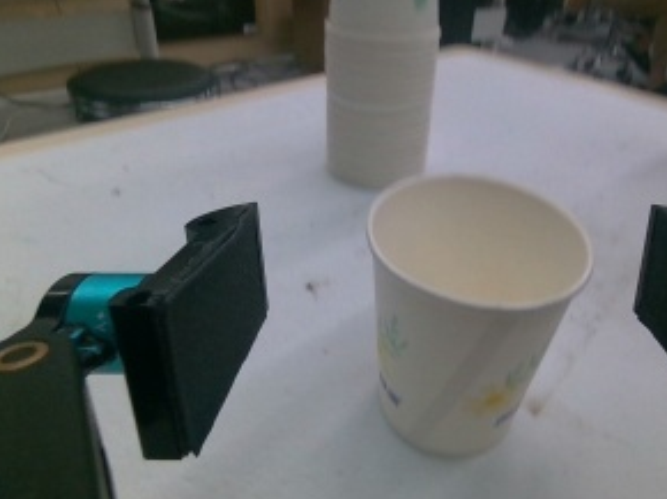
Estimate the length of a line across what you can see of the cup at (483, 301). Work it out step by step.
True span ≈ 9.6 cm
Endpoints: (475, 175), (494, 443)
Span in the image = √((494 - 475)² + (443 - 175)²) = 269 px
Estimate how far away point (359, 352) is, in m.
0.217
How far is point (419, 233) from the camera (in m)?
0.178
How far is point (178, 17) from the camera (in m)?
2.431
